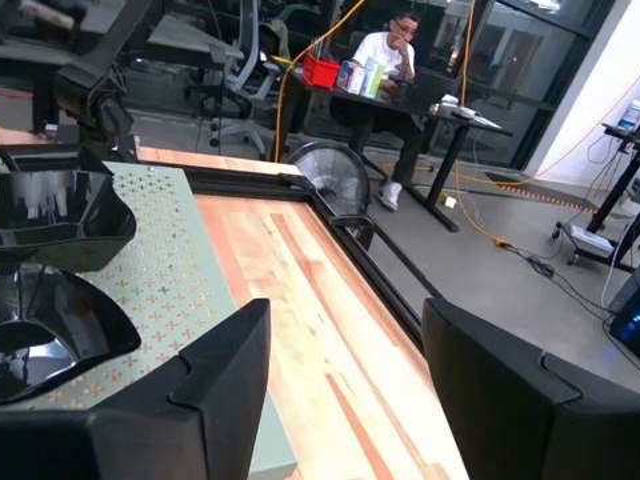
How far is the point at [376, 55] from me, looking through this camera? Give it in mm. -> 2651 millimeters
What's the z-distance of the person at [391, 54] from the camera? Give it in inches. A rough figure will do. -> 108 inches
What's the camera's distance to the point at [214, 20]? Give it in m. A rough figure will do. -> 3.24 meters
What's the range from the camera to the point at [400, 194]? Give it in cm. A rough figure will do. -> 369 centimeters
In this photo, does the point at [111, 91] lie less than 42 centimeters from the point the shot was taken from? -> no
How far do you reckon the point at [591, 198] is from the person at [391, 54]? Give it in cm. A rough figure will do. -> 341 centimeters
